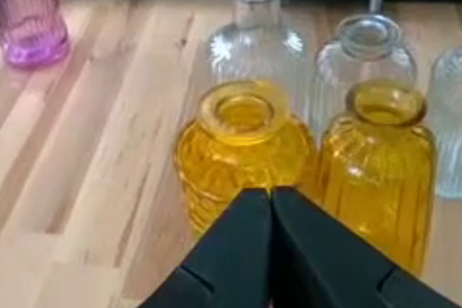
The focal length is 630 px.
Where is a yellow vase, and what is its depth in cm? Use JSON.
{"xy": [244, 148], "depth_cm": 29.3}
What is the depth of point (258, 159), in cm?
29.5
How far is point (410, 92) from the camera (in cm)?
29.6
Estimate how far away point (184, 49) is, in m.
0.60
